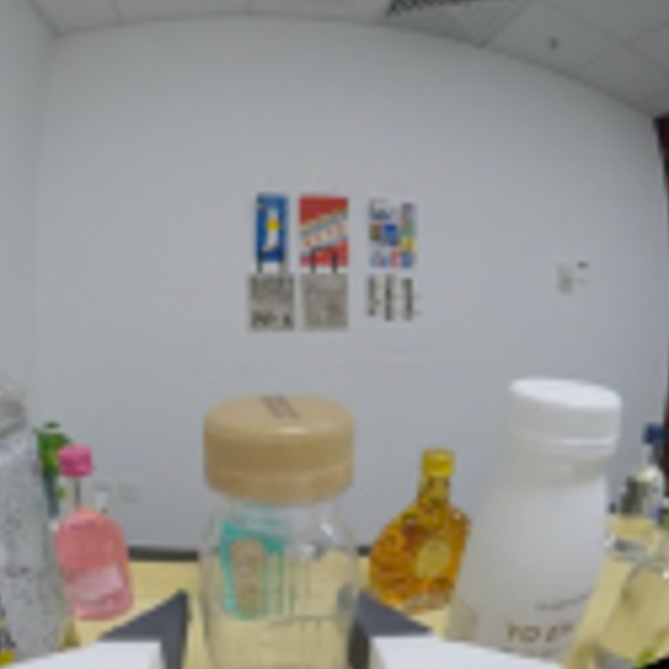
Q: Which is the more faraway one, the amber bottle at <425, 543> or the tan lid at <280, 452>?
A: amber bottle
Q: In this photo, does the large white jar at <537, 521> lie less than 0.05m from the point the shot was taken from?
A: No
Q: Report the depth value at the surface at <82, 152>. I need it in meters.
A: 1.69
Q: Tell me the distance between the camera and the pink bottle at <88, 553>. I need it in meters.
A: 0.19
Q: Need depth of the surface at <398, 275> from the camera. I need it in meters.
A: 2.00
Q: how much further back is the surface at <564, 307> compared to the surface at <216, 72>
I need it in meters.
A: 0.41
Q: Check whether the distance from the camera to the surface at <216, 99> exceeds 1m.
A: Yes
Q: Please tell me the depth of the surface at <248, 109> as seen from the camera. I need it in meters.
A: 1.83
